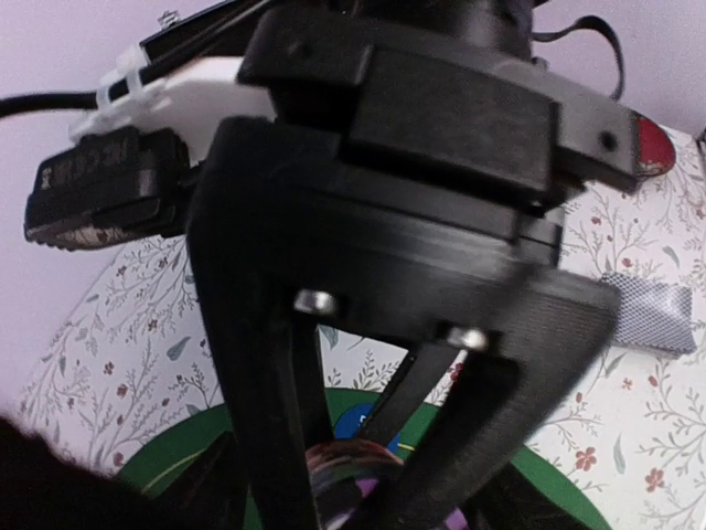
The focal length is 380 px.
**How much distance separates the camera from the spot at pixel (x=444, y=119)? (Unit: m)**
Roughly 0.044 m from the viewpoint.

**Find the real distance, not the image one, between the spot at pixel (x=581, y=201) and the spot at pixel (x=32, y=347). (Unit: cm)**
Roughly 69.2 cm in a straight line.

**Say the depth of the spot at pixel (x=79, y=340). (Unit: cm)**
Approximately 38.0 cm.

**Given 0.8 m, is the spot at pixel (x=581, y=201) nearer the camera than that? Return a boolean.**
True

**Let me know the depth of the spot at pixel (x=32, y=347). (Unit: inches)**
I'd estimate 14.5 in.

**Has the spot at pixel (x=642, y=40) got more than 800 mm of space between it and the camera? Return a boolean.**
False

